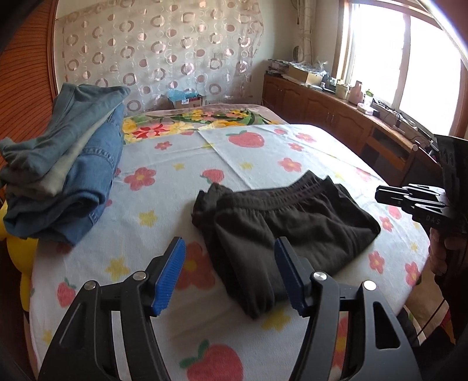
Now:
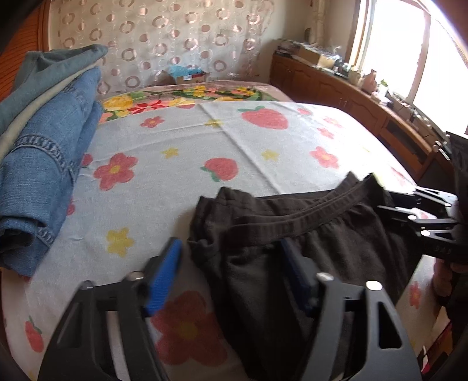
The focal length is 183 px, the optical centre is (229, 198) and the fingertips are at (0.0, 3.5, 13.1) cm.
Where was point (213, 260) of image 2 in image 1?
[206, 222]
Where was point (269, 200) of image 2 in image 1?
[242, 192]
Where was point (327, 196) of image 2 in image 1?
[285, 189]
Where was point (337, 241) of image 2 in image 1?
[291, 219]
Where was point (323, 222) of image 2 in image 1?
[280, 206]
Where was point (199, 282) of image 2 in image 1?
[197, 236]
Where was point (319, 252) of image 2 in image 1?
[276, 224]
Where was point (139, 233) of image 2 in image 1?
[162, 213]
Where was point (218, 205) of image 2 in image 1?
[210, 191]
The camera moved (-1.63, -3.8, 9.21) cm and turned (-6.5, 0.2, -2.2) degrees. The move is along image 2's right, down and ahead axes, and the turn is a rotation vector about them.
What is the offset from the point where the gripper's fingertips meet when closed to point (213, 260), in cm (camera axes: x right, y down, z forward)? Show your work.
Match in image 1: (206, 222)
Lens distortion: small
With the camera's turn undone = (206, 222) rotated by (6.5, -0.2, 2.2) degrees = (205, 200)
Disparity in y = 200 - 260 = -60 px
Pixels from centre = 200 - 198 = 2 px
Depth = (focal length · move down - pixels from centre · move ahead) / disparity = (183 · (-3.8) - 2 · 9.21) / (-60) = (-695.4 - 18.42) / (-60) = -713.82 / (-60) = 11.9 cm
Right of the camera ≈ -1.1 cm
Down from the camera ≈ 4.2 cm
From the fingertips = (right, down, depth) - fingertips = (-1.1, 4.2, 11.9) - (0.0, 3.5, 13.1) = (-1.1, 0.7, -1.2) cm
Between the fingers? yes
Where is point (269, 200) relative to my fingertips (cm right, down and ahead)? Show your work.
Match in image 1: (242, 192)
Lens distortion: small
With the camera's turn undone = (242, 192) rotated by (6.5, -0.2, 2.2) degrees = (242, 172)
Disparity in y = 172 - 200 = -28 px
Pixels from centre = 172 - 198 = -26 px
Depth = (focal length · move down - pixels from centre · move ahead) / disparity = (183 · (-3.8) - (-26) · 9.21) / (-28) = (-695.4 - (-239.46)) / (-28) = -455.94 / (-28) = 16.3 cm
Right of the camera = (x - centre x) · depth / focal length = (269 - 229) · 16.3 / 183 = 3.6 cm
Down from the camera = (y - centre y) · depth / focal length = (200 - 198) · 16.3 / 183 = 0.2 cm
From the fingertips = (right, down, depth) - fingertips = (3.6, 0.2, 16.3) - (0.0, 3.5, 13.1) = (3.6, -3.3, 3.2) cm
Between the fingers? no
